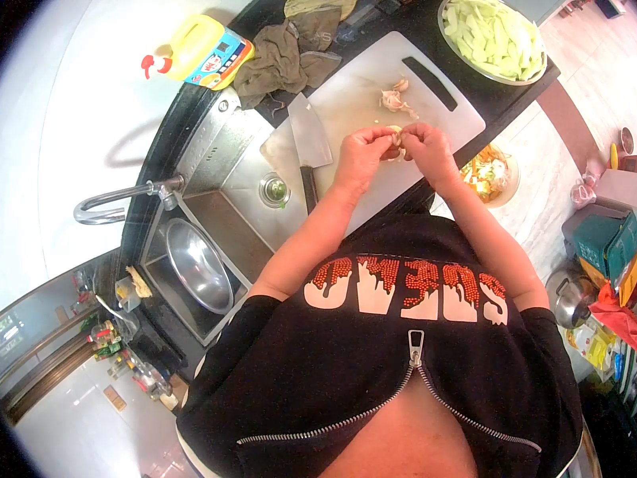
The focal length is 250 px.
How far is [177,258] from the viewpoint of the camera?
2.834 feet

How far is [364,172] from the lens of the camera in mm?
332

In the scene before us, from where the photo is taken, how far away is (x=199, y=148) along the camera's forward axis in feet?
1.934

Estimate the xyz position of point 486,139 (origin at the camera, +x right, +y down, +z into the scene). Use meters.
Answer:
(0.322, -0.198, 0.367)

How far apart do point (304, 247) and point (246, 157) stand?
0.542 metres

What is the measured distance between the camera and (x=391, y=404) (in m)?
0.152

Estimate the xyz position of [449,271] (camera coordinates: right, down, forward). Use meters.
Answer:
(0.132, 0.033, 0.222)

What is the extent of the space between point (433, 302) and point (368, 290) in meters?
0.063

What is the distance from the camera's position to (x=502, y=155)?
77.1 cm

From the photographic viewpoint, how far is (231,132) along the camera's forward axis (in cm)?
60.7

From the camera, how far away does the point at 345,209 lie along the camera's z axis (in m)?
0.348

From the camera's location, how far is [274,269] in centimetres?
35.0

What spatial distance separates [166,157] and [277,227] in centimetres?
42.4

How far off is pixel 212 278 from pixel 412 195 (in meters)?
0.765

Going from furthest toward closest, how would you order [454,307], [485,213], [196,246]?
[196,246] > [485,213] > [454,307]

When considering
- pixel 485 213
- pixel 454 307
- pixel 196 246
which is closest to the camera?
pixel 454 307

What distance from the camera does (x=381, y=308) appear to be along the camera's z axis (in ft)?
0.682

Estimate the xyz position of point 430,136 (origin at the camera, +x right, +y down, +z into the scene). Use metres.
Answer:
(0.162, -0.152, 0.310)

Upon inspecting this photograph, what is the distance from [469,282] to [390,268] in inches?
3.31

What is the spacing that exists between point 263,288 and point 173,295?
779mm

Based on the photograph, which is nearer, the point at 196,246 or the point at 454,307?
the point at 454,307
